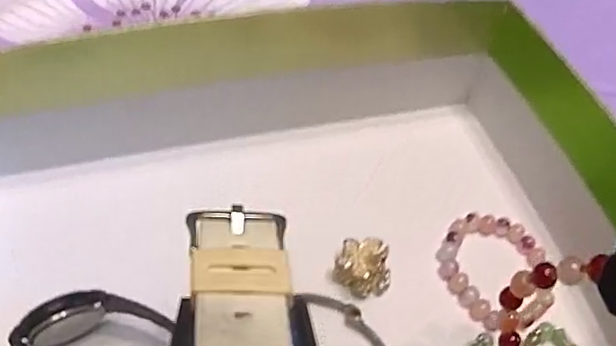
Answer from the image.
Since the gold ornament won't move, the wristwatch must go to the right in the image to meet it.
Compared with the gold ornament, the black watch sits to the left in the photo.
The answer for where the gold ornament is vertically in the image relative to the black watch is up.
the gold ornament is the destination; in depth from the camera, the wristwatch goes farther
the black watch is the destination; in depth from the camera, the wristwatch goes farther
